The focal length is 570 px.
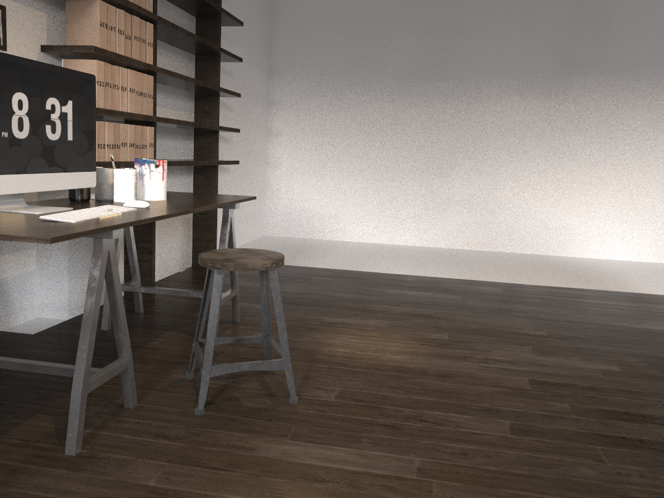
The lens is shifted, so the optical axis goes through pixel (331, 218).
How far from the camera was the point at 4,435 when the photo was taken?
5.81ft

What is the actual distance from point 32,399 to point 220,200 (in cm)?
116

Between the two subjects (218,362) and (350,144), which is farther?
(350,144)

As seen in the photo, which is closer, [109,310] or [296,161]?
[109,310]

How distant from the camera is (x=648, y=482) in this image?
5.43 ft

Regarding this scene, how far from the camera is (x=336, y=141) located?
6.00m

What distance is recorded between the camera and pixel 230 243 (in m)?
2.88

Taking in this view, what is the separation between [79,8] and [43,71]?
840 millimetres

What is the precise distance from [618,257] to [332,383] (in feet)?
14.3

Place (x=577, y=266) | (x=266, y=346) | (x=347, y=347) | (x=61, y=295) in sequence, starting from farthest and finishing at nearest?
(x=577, y=266)
(x=61, y=295)
(x=347, y=347)
(x=266, y=346)

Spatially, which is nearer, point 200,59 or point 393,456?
point 393,456

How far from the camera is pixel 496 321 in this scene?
3.24 metres

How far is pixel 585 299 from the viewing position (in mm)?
3873

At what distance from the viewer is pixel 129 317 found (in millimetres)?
3035

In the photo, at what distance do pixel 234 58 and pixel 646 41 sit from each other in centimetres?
384

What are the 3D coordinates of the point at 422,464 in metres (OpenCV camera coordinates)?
(0.27, 0.73, 1.71)

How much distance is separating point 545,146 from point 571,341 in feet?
10.2

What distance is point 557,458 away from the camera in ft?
5.81

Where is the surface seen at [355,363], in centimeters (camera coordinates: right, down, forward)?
(10, 63, 250)

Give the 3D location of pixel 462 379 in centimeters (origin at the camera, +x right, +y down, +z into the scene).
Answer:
(54, 66, 238)

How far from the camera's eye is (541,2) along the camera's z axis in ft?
18.1

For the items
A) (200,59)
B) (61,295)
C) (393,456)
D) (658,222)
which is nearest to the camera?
(393,456)

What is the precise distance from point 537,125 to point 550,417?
13.5 feet
